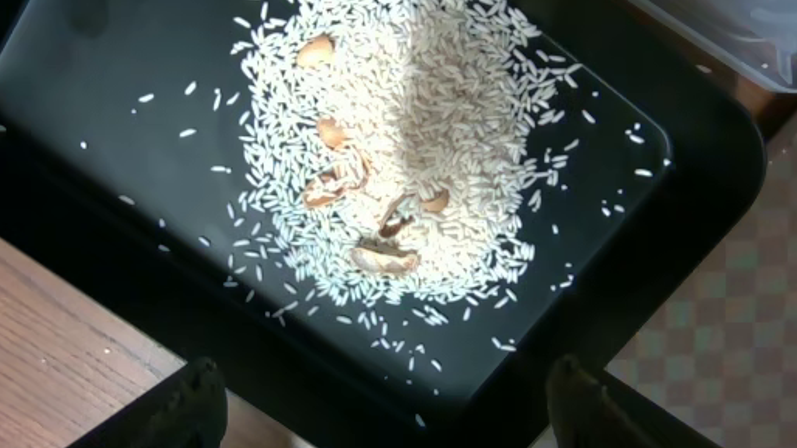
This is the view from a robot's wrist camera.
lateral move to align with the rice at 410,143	right 12 mm
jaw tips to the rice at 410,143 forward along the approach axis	121 mm
